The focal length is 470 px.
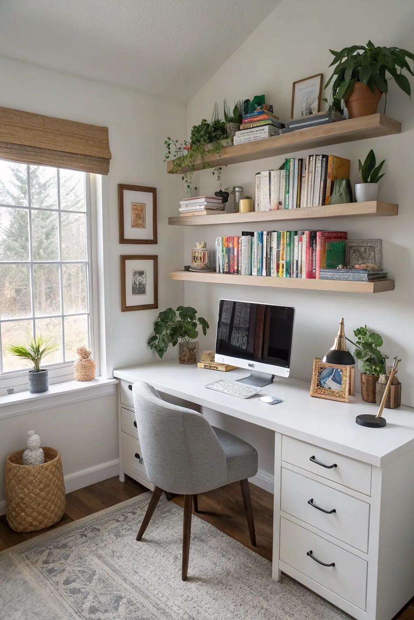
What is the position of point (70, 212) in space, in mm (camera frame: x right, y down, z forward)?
(-805, -574, 2781)

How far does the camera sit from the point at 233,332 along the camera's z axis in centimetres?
265

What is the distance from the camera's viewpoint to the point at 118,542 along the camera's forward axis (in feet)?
7.55

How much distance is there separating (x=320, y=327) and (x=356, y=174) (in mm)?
791

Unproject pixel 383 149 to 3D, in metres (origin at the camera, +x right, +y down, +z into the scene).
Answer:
(0.81, -0.74, 2.16)

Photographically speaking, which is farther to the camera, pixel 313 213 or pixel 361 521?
pixel 313 213

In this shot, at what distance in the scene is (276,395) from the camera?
2.32 m

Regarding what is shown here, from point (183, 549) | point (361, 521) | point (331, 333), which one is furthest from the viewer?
point (331, 333)

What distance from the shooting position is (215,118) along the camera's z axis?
2.96 m

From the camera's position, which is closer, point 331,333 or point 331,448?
point 331,448

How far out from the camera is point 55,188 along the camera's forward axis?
2699 millimetres

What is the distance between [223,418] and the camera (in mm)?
3037

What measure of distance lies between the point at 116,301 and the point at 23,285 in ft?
1.85

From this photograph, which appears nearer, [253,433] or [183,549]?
[183,549]

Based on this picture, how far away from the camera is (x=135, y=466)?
9.26 feet

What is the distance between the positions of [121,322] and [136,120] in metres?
1.26

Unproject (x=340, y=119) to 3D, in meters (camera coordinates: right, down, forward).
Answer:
(0.61, -0.87, 2.16)

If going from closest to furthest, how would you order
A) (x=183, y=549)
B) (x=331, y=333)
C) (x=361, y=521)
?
(x=361, y=521)
(x=183, y=549)
(x=331, y=333)

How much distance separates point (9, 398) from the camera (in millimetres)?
2529

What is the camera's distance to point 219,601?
6.28 feet

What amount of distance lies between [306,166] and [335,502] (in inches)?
58.6

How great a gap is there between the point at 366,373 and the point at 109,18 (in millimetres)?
2131

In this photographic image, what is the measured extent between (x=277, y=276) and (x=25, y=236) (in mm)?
1402
